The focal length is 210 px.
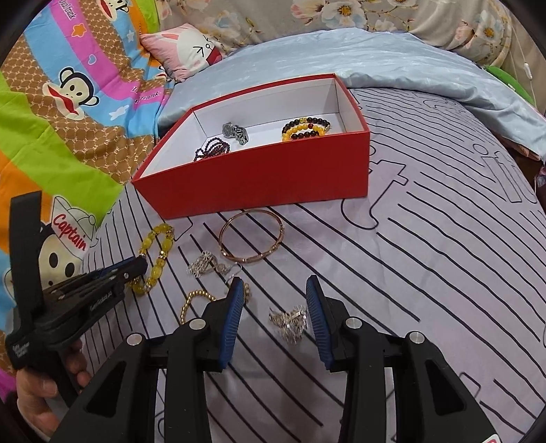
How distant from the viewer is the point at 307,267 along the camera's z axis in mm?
158

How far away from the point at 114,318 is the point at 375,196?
296 mm

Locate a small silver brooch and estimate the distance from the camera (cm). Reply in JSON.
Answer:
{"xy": [289, 321], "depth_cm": 13.6}

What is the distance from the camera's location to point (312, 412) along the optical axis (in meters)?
0.09

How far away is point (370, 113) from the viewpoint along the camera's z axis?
26.6cm

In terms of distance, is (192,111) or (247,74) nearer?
(192,111)

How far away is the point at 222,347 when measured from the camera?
6.8cm

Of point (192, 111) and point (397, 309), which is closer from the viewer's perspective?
point (397, 309)

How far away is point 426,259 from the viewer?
5.16 inches

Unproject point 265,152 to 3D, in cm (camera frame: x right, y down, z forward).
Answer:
(-0.6, -5.0, 15.2)

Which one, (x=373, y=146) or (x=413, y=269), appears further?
(x=373, y=146)

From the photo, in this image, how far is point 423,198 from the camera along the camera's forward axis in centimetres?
16.2

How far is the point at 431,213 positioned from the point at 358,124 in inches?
3.91

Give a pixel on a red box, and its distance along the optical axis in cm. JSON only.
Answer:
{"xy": [273, 180], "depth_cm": 17.6}

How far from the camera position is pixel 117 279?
12.6cm

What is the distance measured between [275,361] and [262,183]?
138mm

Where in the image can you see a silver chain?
(207,264)

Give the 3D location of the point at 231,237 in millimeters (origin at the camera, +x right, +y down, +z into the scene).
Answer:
(-38, 14, 195)

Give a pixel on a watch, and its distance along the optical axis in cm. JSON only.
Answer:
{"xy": [235, 131], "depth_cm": 29.9}

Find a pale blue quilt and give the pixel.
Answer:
(394, 55)

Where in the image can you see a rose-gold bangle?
(252, 240)

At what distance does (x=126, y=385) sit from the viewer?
0.04 metres

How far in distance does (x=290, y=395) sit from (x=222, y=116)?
0.36 metres
